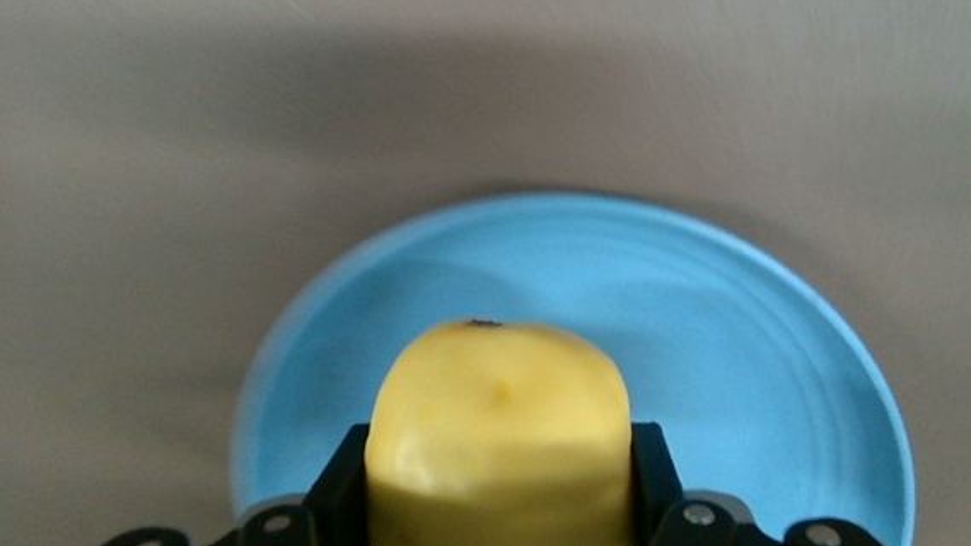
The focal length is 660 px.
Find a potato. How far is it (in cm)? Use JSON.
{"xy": [499, 461], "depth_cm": 12.9}
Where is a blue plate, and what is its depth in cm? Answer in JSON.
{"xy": [768, 369], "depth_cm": 19.4}
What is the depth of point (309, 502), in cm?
12.2
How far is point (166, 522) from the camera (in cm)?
23.9
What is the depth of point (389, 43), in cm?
18.9
